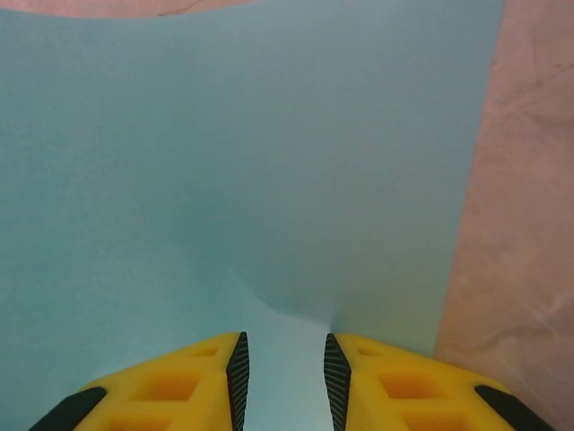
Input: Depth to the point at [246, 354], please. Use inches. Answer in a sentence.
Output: The point at [246, 354] has a depth from the camera of 4in.
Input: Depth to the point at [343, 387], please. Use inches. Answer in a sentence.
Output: The point at [343, 387] has a depth from the camera of 3in.
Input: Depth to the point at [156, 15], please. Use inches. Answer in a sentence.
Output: The point at [156, 15] has a depth from the camera of 4in.
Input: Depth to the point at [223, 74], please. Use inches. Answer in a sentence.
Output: The point at [223, 74] has a depth from the camera of 3in.
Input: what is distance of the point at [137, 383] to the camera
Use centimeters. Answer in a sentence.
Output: The camera is separated from the point at [137, 383] by 6cm.
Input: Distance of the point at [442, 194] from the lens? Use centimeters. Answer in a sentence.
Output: From where the picture was taken, the point at [442, 194] is about 6cm away.
